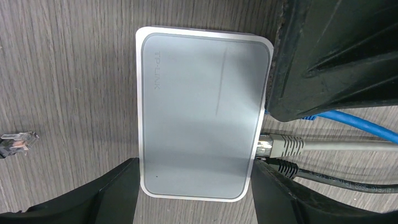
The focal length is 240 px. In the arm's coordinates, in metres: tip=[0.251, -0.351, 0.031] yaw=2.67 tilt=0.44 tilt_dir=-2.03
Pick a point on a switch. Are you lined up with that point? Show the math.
Switch: at (202, 111)
Spot straight below the gripper: (193, 162)
Error right in the image: about 0.006 m
Error up in the image: about 0.035 m
Image right, in the arm's axes = (cos(yaw), sin(yaw)) = (cos(2.67), sin(2.67)) = (-0.891, 0.454)
Image up, in the arm's axes = (-sin(yaw), cos(yaw)) = (-0.454, -0.891)
Move = error right * image right + error up * image up = 0.006 * (-0.891, 0.454) + 0.035 * (-0.454, -0.891) = (-0.021, -0.028) m
Target = tip + move = (0.251, -0.351) + (-0.021, -0.028) = (0.230, -0.379) m
Length of the move = sqrt((-0.021)^2 + (-0.028)^2) = 0.035 m
Lined up (within 0.02 m)? 0.035 >= 0.02, so no
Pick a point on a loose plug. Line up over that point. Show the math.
Loose plug: at (11, 145)
Spot straight below the gripper: (193, 162)
Error right in the image: about -0.111 m
Error up in the image: about 0.012 m
Image right, in the arm's axes = (cos(yaw), sin(yaw)) = (cos(2.67), sin(2.67)) = (-0.891, 0.454)
Image up, in the arm's axes = (-sin(yaw), cos(yaw)) = (-0.454, -0.891)
Move = error right * image right + error up * image up = -0.111 * (-0.891, 0.454) + 0.012 * (-0.454, -0.891) = (0.093, -0.061) m
Target = tip + move = (0.251, -0.351) + (0.093, -0.061) = (0.344, -0.412) m
Length of the move = sqrt(0.093^2 + (-0.061)^2) = 0.111 m
Lined up before the move (within 0.02 m)? 0.111 >= 0.02, so no
